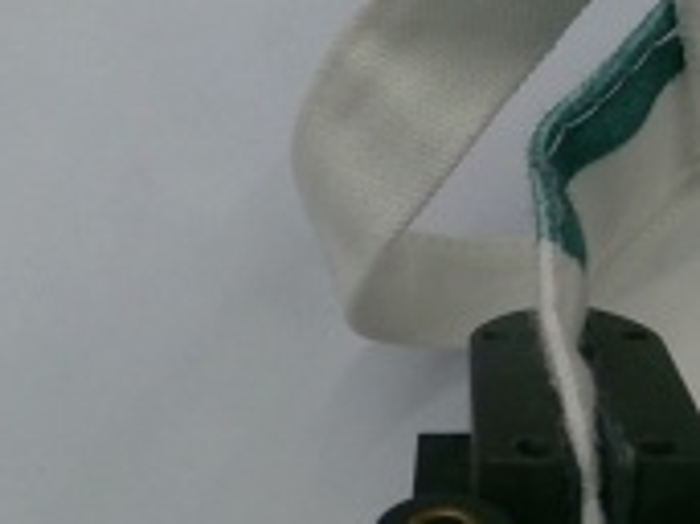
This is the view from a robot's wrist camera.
Q1. Is the spot at pixel <464, 399> nearer the camera than the spot at pixel <178, 18>, or is it the reverse?
A1. That's the spot at pixel <464, 399>.

Q2. Is the spot at pixel <624, 382> nearer the camera than the spot at pixel <251, 284>, or is it the reverse?
A2. That's the spot at pixel <624, 382>.

Q3. Is the spot at pixel <88, 18> nearer the camera than the spot at pixel <153, 448>, or is it the reverse?
A3. That's the spot at pixel <153, 448>.

Q4. What is the distance between the camera and the spot at pixel <63, 71>?
A4. Depth: 26 cm.

